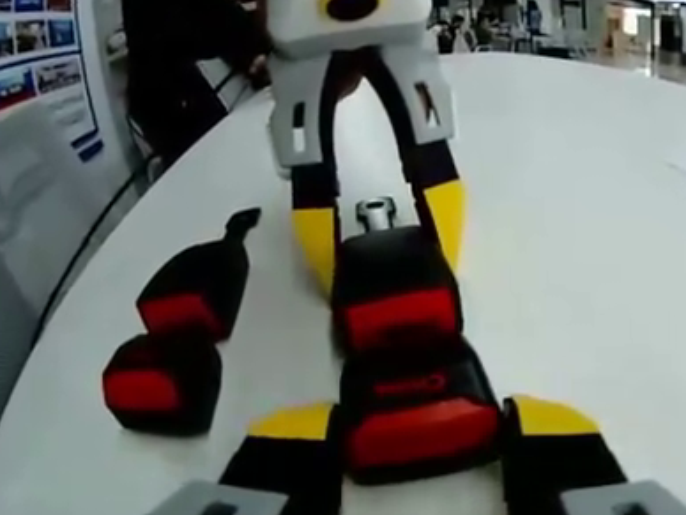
- distance from camera to point (485, 469): 4.0 inches
- further back: point (594, 349) or point (359, 436): point (594, 349)
- sensor-to-point (582, 489) distance: 2.1 inches
